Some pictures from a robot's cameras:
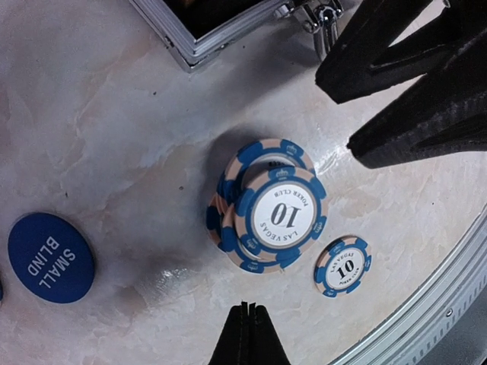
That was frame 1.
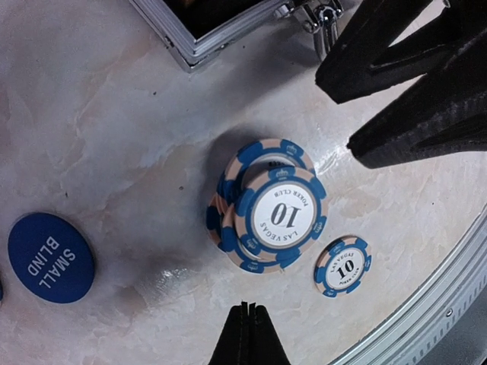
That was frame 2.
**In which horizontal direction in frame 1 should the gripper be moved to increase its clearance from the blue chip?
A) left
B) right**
A) left

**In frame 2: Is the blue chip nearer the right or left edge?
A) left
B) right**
B) right

